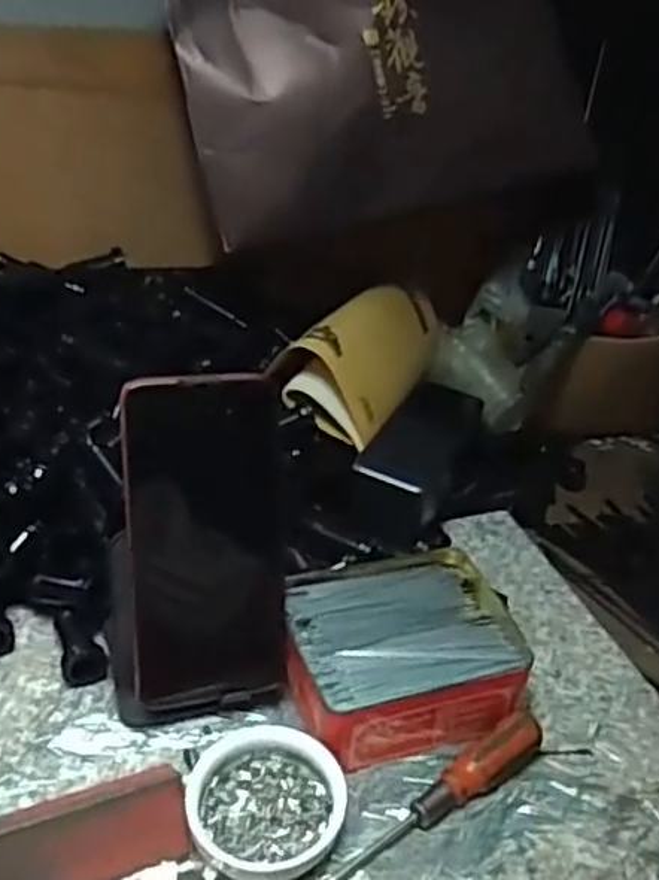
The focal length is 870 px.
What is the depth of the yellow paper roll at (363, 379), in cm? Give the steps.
Edges: (425, 297), (318, 428)
Actual size ≈ 12.9 cm
Size in pixels = √((425 − 318)² + (428 − 297)²) = 169 px
Distance from the camera = focal length × actual size ÷ size in pixels = 870 × 12.9 ÷ 169 = 66.4 cm
